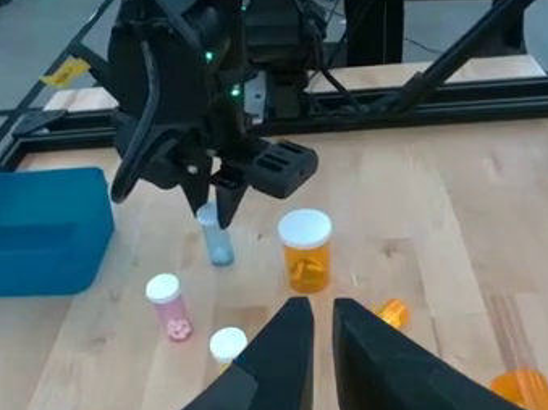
<question>dist the small pinkish bottle located at (162, 289) to the white cap located at (306, 225)? (in metres) Digits only.</question>
<answer>0.130</answer>
<question>For a two-finger grasp, how wide is the white cap located at (306, 225)? (in metres) Digits only.</question>
<answer>0.045</answer>
